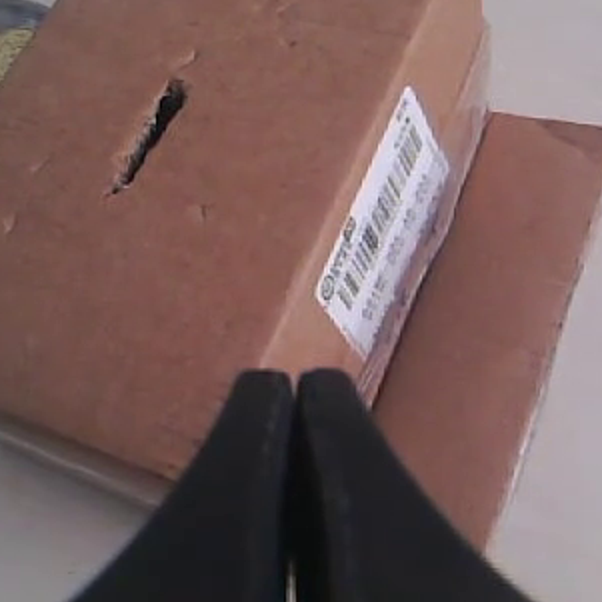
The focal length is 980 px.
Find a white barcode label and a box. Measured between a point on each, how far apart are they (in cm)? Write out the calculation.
White barcode label: at (401, 189), depth ≈ 30.7 cm
Box: at (201, 189), depth ≈ 29.0 cm
Gap in the image plane ≈ 6.1 cm
Depth gap = 30.7 − 29.0 = 1.7 cm
Distance = √(gap in the image plane² + depth gap²) = √(6.1² + 1.7²) = 6.3 cm
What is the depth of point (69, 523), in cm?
35.7
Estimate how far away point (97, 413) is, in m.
0.259
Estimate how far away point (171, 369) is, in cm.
26.0
